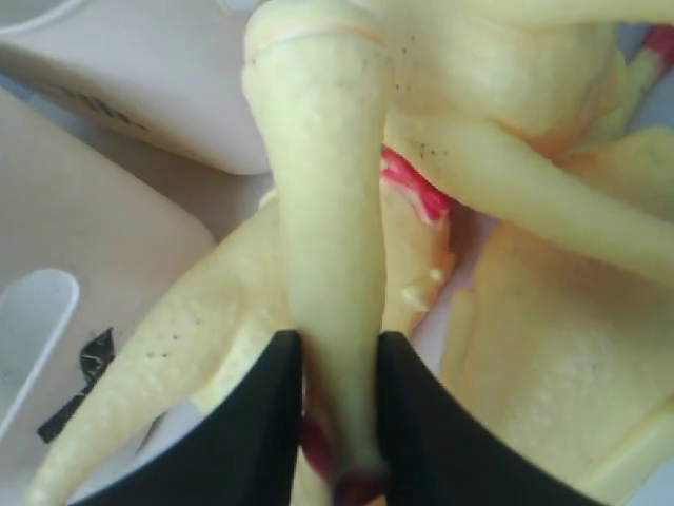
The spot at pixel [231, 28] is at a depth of 200 millimeters.
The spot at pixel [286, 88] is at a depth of 112 millimeters.
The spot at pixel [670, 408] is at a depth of 147 millimeters.
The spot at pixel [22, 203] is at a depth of 168 millimeters.
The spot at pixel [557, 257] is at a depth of 157 millimeters.
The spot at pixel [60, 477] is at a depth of 168 millimeters.
